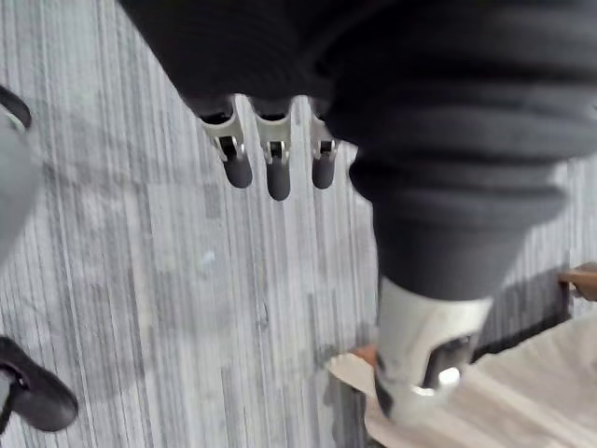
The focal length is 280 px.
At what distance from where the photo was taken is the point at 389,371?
8.2 centimetres

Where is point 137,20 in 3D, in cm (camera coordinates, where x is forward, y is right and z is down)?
(6.9, -4.2, -5.2)

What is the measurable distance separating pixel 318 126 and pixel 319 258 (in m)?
0.629

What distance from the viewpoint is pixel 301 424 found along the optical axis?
73.5 cm

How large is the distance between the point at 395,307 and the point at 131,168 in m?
0.600

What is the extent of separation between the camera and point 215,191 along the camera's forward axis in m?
0.611

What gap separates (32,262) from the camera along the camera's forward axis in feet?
1.561

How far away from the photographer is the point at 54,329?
1.624 feet

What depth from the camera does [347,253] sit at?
792mm

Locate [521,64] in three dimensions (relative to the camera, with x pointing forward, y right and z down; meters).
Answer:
(0.047, 0.036, -0.028)

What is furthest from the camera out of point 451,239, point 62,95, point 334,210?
point 334,210

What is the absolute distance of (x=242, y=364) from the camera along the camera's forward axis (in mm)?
655

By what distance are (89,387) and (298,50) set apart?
689 millimetres

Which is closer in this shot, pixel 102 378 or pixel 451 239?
pixel 451 239

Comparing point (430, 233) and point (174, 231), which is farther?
point (174, 231)

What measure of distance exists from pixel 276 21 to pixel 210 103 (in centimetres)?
4.3

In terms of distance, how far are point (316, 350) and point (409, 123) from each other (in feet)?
2.532

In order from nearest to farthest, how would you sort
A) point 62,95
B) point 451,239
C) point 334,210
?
point 451,239
point 62,95
point 334,210

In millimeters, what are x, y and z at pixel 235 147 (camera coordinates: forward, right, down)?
(136, -35, -41)

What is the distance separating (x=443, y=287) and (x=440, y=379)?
0.098 ft

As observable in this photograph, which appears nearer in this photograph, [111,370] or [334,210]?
[111,370]

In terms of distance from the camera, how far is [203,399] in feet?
2.025

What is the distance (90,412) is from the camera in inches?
20.62
